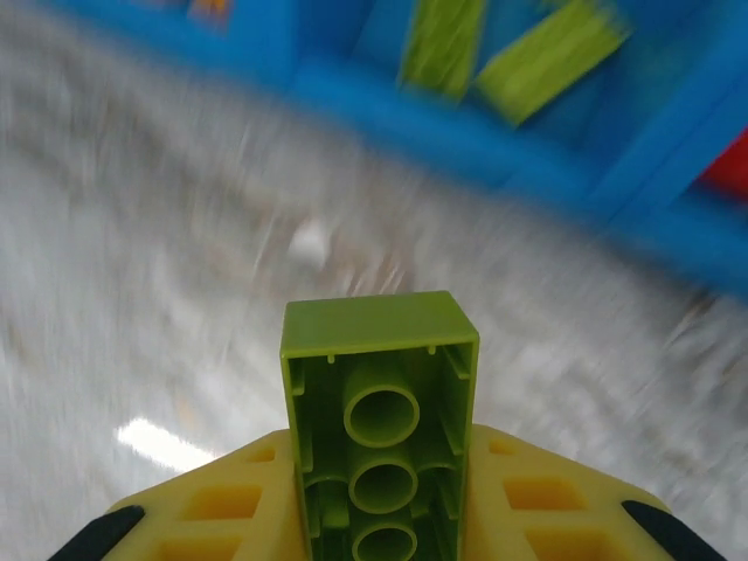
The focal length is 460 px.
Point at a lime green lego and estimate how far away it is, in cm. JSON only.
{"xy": [380, 367], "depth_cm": 7.7}
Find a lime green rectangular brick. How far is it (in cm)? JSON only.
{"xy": [440, 57], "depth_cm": 21.4}
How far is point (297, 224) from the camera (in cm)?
23.9
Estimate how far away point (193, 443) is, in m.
0.236
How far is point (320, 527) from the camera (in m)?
0.083
